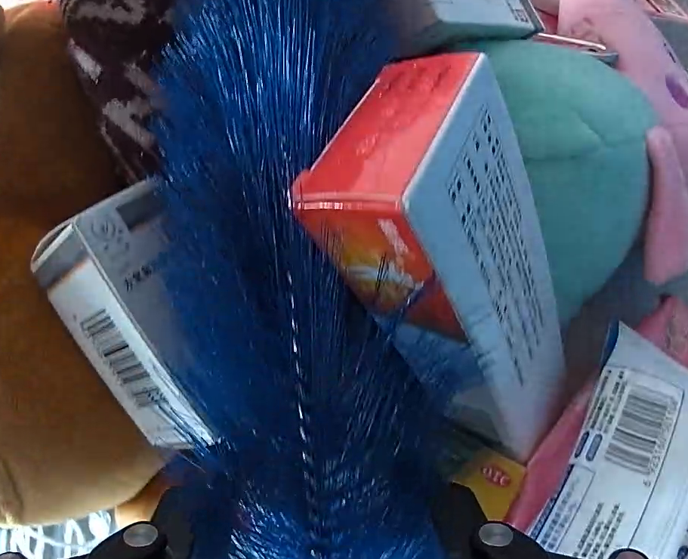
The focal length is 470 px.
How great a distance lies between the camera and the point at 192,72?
0.093 meters

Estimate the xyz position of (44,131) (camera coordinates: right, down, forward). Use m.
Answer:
(-0.080, -0.043, 0.104)

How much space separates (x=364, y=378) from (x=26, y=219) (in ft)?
0.327

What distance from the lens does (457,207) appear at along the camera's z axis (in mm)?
73

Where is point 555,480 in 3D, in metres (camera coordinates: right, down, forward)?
(0.062, 0.056, 0.115)

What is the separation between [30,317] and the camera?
0.330 ft

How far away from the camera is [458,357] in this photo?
0.090 metres

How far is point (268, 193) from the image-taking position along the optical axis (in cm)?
8.9

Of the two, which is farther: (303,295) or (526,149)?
(526,149)

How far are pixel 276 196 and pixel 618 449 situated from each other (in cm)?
11.2

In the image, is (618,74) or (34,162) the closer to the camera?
(34,162)

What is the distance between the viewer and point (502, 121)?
8.2 centimetres

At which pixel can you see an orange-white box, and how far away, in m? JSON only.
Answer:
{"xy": [439, 233], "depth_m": 0.070}

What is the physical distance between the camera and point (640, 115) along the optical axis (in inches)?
5.08

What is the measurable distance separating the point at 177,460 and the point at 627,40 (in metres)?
0.234

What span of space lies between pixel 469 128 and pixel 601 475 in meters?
0.098

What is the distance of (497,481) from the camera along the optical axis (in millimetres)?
119

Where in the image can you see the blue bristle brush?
(283, 186)

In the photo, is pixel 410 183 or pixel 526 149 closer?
pixel 410 183
